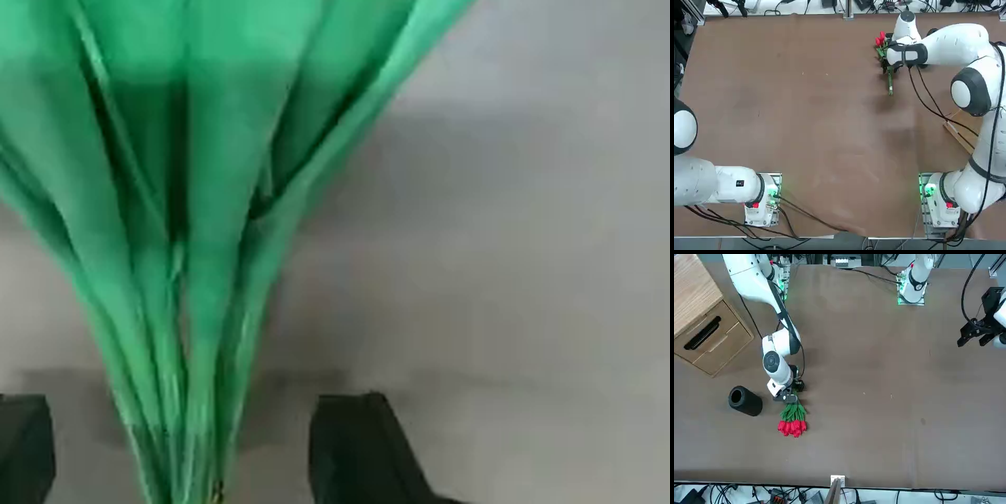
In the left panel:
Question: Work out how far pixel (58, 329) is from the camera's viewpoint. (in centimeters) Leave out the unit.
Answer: 17.0

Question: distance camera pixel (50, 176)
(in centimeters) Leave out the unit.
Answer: 11.1

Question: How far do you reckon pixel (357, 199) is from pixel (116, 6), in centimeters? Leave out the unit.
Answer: 8.3

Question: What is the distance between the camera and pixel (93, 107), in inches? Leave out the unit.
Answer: 4.3

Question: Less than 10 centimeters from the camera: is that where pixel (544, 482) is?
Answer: Nope

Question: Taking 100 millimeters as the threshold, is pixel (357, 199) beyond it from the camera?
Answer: Yep

